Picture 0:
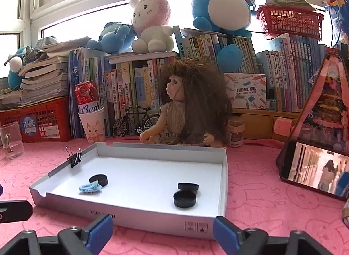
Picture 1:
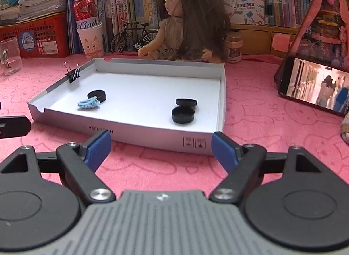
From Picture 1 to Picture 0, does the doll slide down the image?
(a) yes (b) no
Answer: a
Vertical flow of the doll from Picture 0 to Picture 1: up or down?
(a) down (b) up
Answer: b
